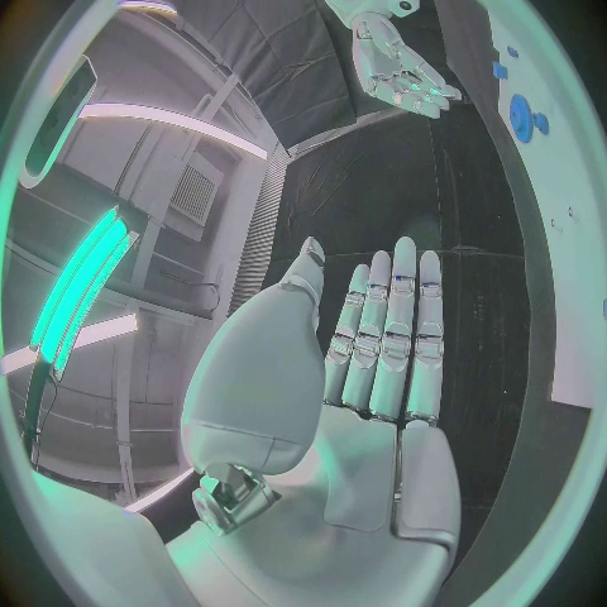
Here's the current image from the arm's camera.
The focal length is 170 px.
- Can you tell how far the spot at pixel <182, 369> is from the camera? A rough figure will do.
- I'd estimate 1.7 meters.
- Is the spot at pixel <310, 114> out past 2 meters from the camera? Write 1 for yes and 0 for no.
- 0
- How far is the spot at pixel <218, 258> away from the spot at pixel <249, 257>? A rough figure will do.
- They're about 0.6 meters apart.
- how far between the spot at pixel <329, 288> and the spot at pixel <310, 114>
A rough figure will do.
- Estimated: 1.0 meters.
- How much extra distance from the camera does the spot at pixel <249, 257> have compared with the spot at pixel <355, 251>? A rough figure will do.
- About 0.7 meters further away.
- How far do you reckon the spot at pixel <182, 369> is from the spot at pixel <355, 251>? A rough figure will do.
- Straight line: 2.1 meters.
